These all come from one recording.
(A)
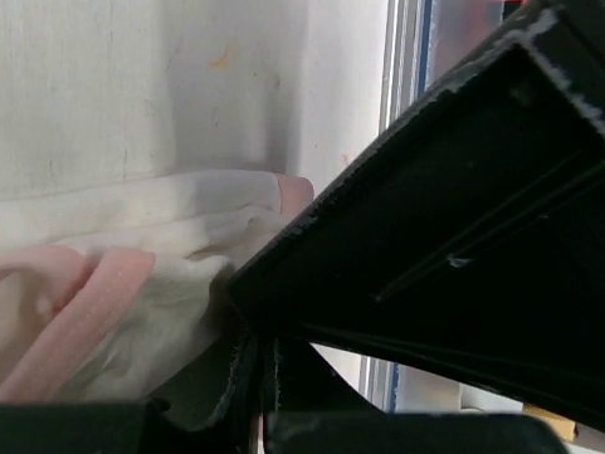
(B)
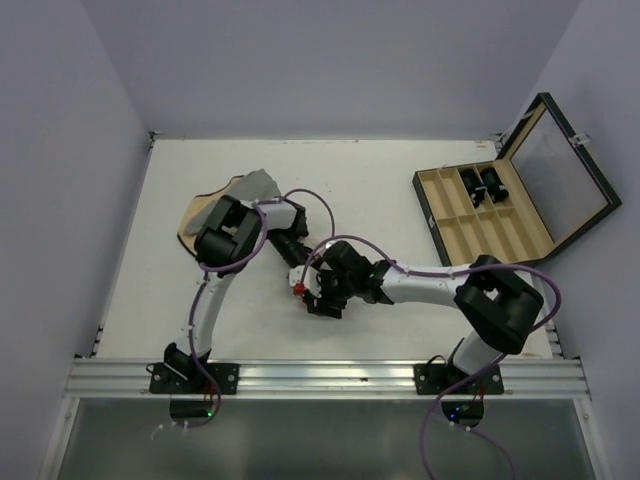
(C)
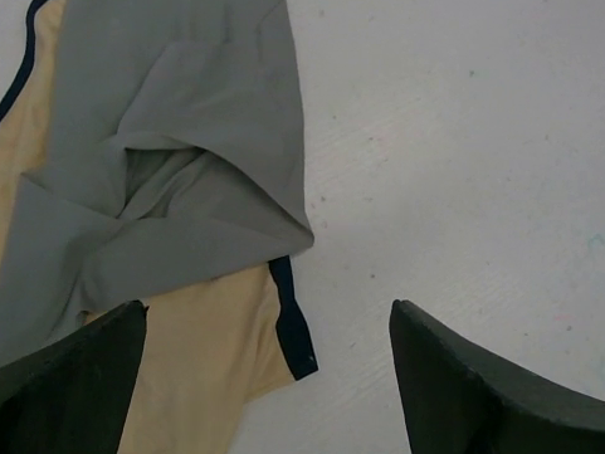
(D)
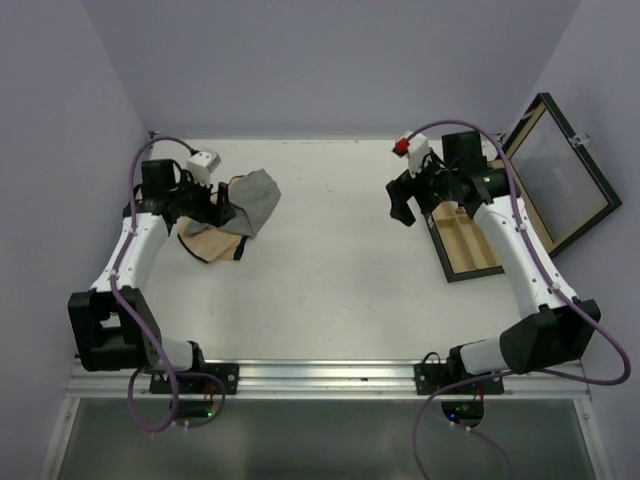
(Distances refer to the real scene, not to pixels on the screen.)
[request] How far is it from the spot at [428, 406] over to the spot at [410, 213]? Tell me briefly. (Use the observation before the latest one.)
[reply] I get 22.7 centimeters.
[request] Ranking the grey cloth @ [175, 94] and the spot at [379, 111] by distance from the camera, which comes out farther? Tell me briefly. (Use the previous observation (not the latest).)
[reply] The spot at [379, 111] is the more distant one.
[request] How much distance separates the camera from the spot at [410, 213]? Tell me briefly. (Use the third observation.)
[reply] The depth is 32.6 centimeters.
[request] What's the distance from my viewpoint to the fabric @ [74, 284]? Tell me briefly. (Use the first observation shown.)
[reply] About 8.7 centimeters from the camera.
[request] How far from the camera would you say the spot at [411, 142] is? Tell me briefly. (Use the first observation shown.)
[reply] Its depth is about 8.2 centimeters.
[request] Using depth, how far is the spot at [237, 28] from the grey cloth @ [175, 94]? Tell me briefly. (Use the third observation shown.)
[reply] Looks like 6.6 centimeters.
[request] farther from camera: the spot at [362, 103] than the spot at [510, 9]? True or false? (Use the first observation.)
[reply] False.
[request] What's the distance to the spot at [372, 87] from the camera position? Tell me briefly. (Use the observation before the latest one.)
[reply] It's roughly 32.9 centimeters from the lens.
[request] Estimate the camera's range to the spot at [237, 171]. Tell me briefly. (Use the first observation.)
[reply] Somewhere near 13.6 centimeters.
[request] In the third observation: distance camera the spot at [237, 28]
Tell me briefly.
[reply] Maybe 30.9 centimeters.
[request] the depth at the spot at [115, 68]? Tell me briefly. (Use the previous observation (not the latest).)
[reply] It's about 28.0 centimeters away.
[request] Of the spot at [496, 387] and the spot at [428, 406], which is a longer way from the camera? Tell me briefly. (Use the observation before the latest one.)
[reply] The spot at [428, 406], by depth.
